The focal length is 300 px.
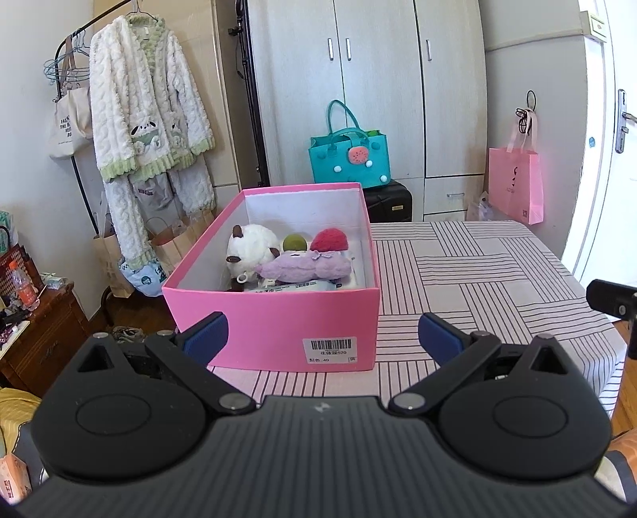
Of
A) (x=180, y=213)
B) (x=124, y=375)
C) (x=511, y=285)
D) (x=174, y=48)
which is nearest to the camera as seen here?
(x=124, y=375)

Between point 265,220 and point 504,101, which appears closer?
point 265,220

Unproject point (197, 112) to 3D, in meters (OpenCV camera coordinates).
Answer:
(-0.506, -0.548, 1.060)

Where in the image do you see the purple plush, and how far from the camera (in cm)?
[306, 268], 36.0 cm

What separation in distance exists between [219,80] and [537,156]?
1317 mm

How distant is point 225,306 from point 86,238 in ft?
4.698

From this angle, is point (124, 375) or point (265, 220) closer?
point (124, 375)

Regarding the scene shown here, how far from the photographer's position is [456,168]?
128.2cm

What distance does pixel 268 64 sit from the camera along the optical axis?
3.368 feet

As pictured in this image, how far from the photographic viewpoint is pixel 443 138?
1.211 meters

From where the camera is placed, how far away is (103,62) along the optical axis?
61.4 centimetres

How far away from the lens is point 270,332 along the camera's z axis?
0.261 metres

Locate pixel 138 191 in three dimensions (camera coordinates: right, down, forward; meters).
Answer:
(-0.912, -0.274, 1.275)

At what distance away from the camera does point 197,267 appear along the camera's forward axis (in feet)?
1.072

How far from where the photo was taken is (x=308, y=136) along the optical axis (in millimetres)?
1182

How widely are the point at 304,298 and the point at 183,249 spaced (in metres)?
1.029

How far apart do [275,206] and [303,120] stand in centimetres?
78.3

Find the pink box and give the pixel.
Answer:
(278, 318)

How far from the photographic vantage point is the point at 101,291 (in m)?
1.253
